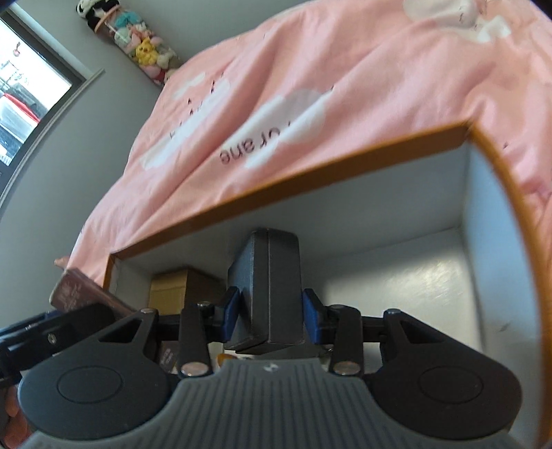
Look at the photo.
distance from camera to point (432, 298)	16.2 cm.
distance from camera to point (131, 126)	143.5 cm.
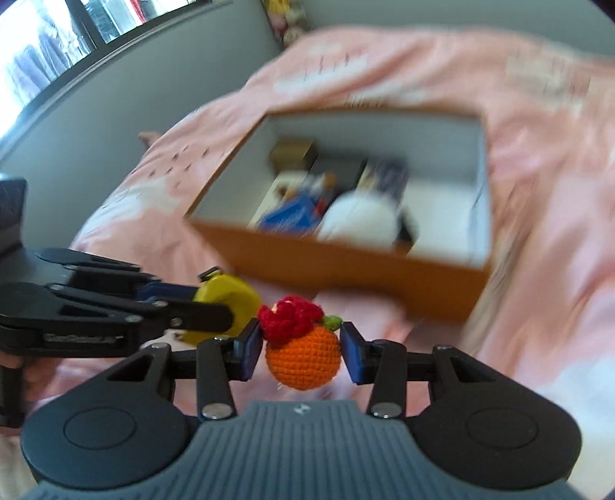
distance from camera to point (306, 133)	39.3 cm.
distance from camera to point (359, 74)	47.3 cm.
